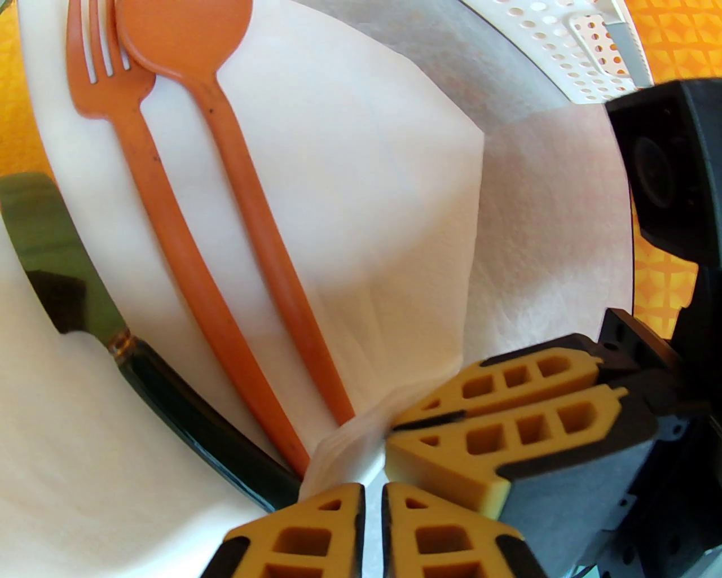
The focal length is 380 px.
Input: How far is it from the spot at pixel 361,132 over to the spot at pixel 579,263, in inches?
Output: Roughly 8.7 in.
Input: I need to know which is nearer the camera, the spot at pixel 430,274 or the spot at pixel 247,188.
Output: The spot at pixel 247,188.
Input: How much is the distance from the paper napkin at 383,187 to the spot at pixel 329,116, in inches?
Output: Roughly 1.2 in.
